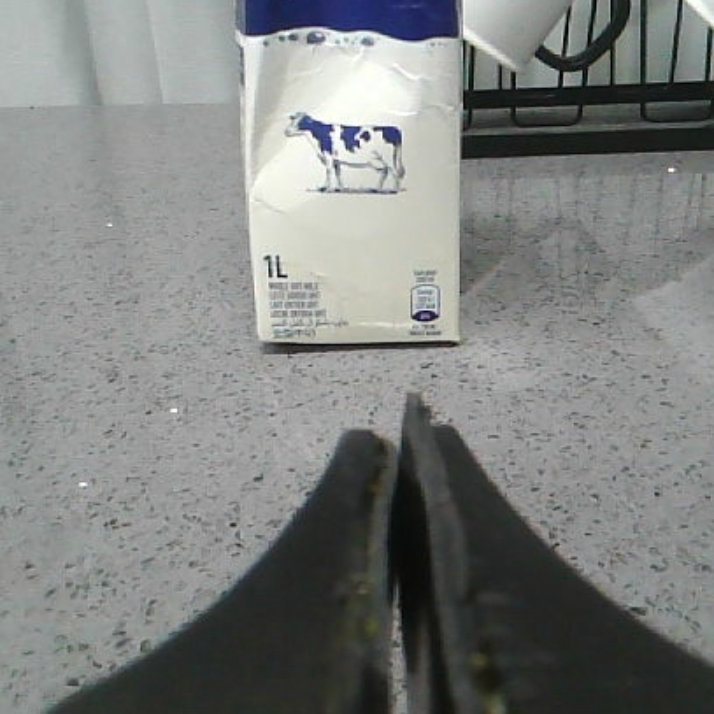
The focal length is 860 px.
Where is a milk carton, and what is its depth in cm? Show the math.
Position in the image: (348, 7)
Endpoints: (243, 126), (459, 123)
Apparent size = sqrt((459 - 243)^2 + (126 - 123)^2) = 216 px
Real size ≈ 7.1 cm
Depth = focal length * real size / apparent size = 860 * 7.1 / 216 = 28.3 cm
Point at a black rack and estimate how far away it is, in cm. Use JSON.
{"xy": [711, 100], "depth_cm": 63.4}
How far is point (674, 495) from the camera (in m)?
0.241
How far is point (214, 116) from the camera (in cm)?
65.8
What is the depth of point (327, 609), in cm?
7.0
